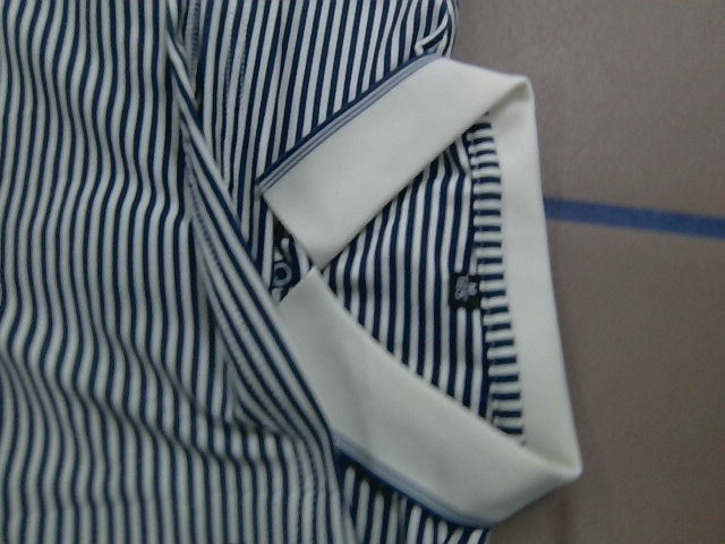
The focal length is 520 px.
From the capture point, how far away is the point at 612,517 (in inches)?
7.89

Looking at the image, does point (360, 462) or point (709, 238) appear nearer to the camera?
point (360, 462)

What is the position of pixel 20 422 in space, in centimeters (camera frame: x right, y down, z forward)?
(-13.4, 5.9, 20.4)

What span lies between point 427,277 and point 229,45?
0.436 feet

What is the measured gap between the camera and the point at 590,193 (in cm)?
22.3

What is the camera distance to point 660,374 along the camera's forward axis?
0.689 feet

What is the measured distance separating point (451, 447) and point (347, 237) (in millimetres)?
91

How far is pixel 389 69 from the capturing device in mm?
229

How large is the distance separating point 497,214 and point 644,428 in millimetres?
102

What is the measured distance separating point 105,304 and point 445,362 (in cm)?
13.7

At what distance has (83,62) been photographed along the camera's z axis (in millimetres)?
227

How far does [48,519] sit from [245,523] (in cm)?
7.5

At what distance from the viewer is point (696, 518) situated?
0.658ft

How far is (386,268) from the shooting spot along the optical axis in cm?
20.9

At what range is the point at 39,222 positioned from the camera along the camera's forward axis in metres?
0.21

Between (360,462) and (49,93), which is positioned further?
(49,93)

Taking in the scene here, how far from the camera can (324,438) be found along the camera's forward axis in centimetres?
20.0

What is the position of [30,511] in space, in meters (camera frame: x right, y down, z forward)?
(-0.127, 0.092, 0.198)

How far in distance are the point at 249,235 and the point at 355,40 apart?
9.9 cm

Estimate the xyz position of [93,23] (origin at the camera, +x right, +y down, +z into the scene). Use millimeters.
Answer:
(-120, -109, 231)

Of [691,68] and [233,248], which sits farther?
[691,68]
